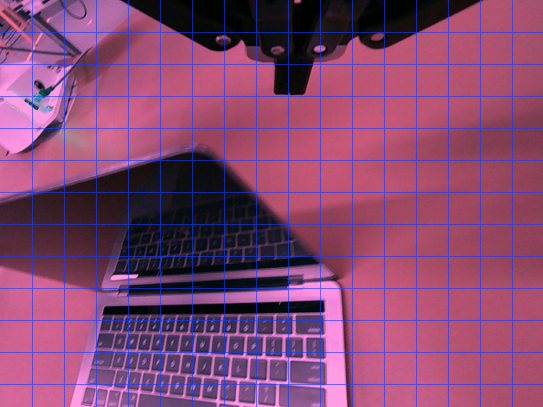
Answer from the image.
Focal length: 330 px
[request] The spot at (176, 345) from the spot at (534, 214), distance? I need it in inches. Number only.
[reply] 13.3
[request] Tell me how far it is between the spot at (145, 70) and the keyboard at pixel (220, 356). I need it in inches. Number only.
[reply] 20.9
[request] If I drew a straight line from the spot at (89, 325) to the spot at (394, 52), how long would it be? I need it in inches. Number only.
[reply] 19.4
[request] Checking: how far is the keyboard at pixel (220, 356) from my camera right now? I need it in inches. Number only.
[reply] 12.2
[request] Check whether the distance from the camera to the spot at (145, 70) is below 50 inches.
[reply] yes
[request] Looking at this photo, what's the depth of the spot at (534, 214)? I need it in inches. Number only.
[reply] 9.8
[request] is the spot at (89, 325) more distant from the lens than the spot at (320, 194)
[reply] yes
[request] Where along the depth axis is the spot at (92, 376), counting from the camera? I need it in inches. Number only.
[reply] 14.4
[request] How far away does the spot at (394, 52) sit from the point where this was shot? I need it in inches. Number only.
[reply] 14.7
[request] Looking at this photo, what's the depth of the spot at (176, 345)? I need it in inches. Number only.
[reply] 13.1
